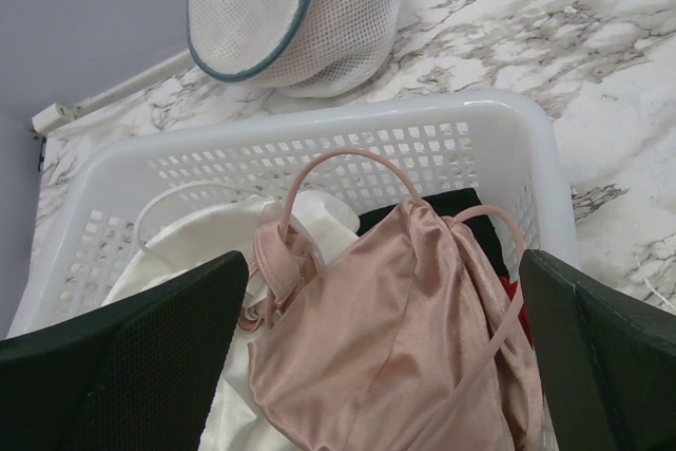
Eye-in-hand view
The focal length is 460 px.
From the fingertips, the distance to the bag near [371, 358] comes to 3.9in.
To be level with the white basket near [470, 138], the gripper must still advance 5.4in.
The TCP must translate sideways to align with the white basket, by 2.0in right.
